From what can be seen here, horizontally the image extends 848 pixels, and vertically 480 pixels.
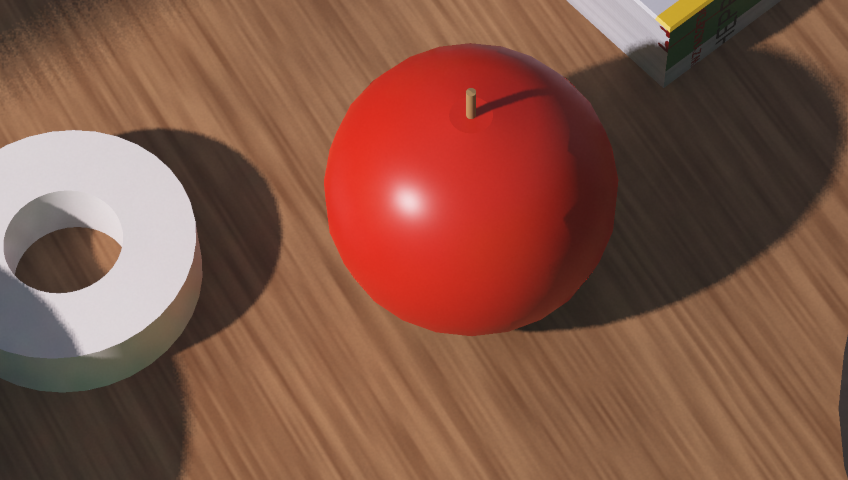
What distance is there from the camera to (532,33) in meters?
0.732

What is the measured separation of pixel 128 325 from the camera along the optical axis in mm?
663

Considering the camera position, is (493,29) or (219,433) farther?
(493,29)

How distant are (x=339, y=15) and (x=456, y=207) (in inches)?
5.05

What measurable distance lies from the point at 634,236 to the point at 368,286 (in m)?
0.086

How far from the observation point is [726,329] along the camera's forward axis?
2.234 feet

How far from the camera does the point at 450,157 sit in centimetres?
62.8

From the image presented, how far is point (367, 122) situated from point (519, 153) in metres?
0.041

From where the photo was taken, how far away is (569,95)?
25.51 inches

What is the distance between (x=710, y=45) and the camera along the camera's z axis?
0.723 meters

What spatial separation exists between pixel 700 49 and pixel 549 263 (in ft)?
0.372

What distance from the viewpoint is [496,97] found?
0.636 m

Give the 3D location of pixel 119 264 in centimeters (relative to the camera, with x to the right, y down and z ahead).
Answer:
(-8.1, 0.6, 67.2)

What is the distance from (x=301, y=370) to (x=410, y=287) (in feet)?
0.173

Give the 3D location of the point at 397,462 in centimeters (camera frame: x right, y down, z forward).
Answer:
(-0.7, 5.8, 66.2)

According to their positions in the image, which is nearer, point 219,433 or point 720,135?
point 219,433

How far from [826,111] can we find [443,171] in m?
0.142

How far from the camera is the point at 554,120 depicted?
638 mm

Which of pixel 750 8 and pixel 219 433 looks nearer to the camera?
pixel 219 433

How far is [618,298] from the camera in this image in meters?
0.686

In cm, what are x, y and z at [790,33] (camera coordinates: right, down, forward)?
(10.6, -6.0, 73.1)
